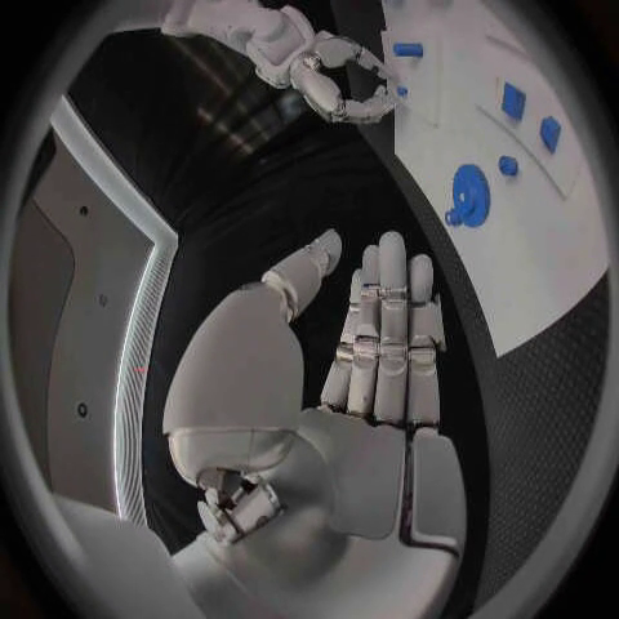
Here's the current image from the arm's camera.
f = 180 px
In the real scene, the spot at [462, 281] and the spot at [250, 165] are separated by 148.9 centimetres, point to point.
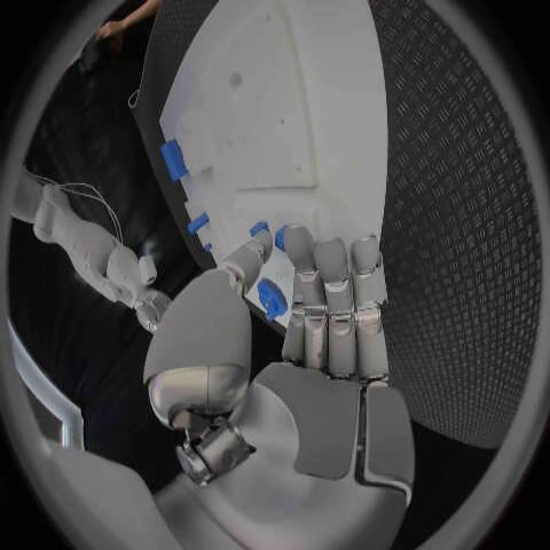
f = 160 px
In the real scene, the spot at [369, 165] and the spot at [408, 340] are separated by 14.5 centimetres, point to point.
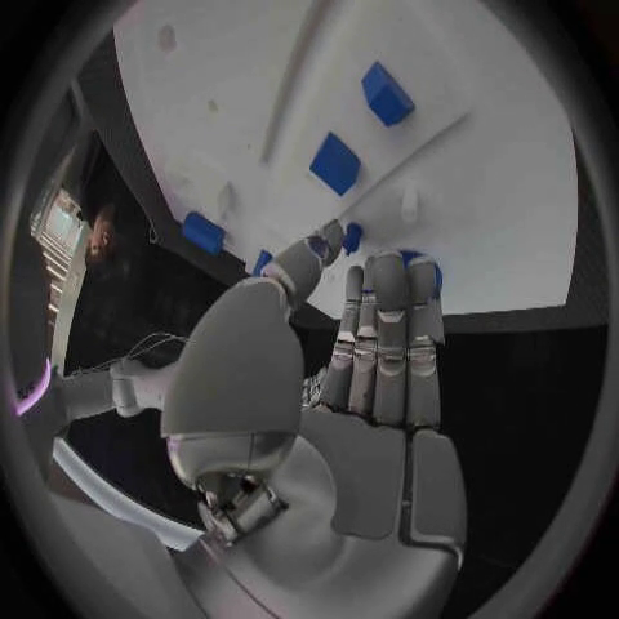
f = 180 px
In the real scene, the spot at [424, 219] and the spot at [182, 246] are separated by 56.3 centimetres, point to point.
